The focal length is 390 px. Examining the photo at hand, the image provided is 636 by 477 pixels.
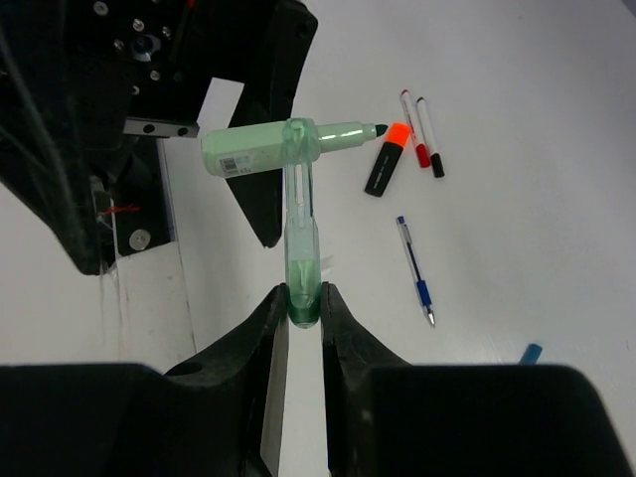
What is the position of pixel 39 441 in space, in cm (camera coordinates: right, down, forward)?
(-2.2, 1.6, 3.0)

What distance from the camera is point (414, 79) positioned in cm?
55.5

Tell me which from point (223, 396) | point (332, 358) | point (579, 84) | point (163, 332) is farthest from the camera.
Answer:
point (579, 84)

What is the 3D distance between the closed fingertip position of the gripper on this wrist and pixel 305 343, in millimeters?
314

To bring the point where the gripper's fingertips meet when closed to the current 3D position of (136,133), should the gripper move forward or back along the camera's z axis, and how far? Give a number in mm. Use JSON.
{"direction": "forward", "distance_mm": 70}

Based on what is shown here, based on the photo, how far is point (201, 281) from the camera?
49.3cm

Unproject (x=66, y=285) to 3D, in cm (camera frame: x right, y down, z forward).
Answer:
(-34.1, 5.9, 52.2)

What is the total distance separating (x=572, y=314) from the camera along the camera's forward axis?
0.42m

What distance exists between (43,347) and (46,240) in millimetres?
152

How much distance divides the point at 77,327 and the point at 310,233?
18.69 inches

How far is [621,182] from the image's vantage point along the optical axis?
460 mm

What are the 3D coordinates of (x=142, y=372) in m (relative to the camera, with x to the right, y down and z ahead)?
(-0.016, 0.012, 0.034)

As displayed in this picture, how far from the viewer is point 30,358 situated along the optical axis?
0.49 meters

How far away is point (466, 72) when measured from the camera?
0.55m

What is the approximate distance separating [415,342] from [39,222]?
549 millimetres

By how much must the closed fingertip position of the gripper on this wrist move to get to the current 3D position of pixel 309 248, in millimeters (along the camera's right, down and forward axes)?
(1, -16, -1)

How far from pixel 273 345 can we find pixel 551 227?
1.510ft

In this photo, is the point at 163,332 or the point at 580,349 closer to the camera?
the point at 580,349

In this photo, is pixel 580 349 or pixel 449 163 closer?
pixel 580 349

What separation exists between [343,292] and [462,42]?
40.7 centimetres

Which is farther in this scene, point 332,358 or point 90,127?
point 90,127

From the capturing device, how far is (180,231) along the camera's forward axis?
20.59 inches

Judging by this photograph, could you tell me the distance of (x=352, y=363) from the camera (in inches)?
2.94

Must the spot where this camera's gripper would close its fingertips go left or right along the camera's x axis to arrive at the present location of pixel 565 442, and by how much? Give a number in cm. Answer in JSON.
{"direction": "right", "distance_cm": 2.4}

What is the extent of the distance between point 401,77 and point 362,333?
541mm

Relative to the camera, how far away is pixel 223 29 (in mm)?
194

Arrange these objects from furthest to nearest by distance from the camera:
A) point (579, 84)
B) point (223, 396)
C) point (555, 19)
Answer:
1. point (555, 19)
2. point (579, 84)
3. point (223, 396)
